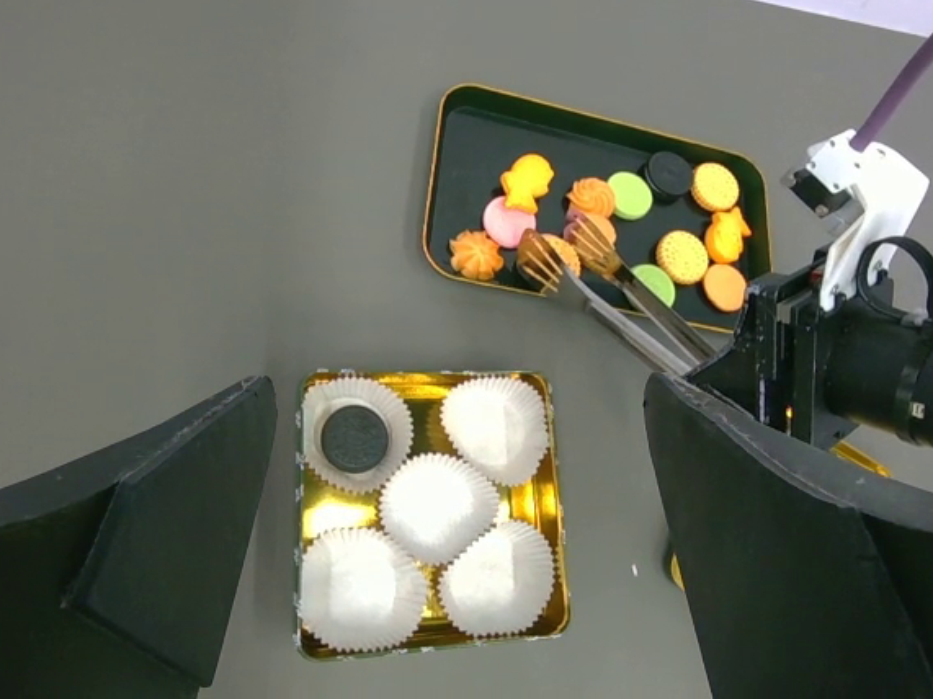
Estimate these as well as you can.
[request] teleop check: sideways distance from claw to the gold tin seen at (556, 567)? No need to be exact. Reply in plain English.
[reply] That's 7 cm to the right.
[request] Give the lateral move that would center the gripper on the dark cookie seen at (353, 435). No need to be exact. Reply in plain English.
[reply] Maybe 7 cm to the left.
[request] Determine how far the end effector tips are from the black tray seen at (461, 129). No need to be exact. Reply in plain English.
[reply] approx 44 cm
[request] How far past the fingertips, in the pointing direction, is the dark cookie seen at (353, 435)? No need to be exact. Reply in plain English.
[reply] Close to 13 cm.
[request] I want to know how far the gold tin seen at (556, 567) is from the camera. No need to be exact. Reply in plain English.
[reply] I'd estimate 42 cm.
